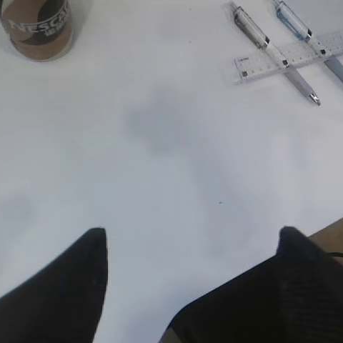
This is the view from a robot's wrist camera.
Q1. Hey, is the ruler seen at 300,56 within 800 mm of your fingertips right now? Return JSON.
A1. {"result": true}

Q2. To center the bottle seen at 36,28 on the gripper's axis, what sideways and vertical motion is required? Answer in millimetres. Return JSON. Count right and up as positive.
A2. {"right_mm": -121, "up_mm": 69}

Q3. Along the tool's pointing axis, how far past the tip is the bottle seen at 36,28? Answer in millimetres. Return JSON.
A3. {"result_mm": 196}

